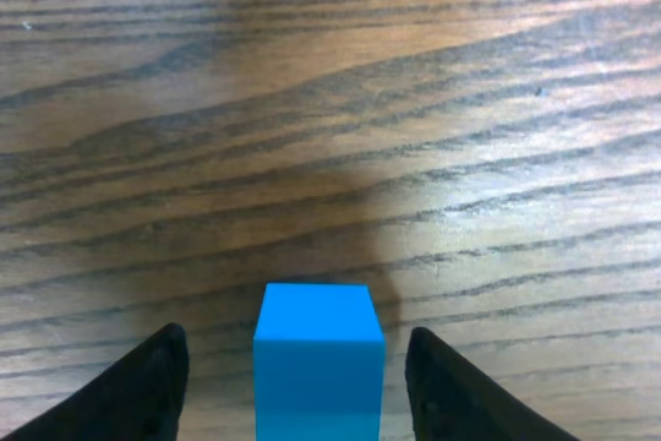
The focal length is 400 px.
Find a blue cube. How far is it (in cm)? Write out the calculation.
Position in the image: (318, 342)
Edge pixels: (255, 361), (384, 361)
Span in the image = 384 - 255 = 129 px
Actual span ≈ 2.5 cm
Depth = focal length × actual span / span in the image = 400 × 2.5 / 129 = 7.8 cm
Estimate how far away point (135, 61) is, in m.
0.088
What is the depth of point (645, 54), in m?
0.086
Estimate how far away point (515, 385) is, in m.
0.107
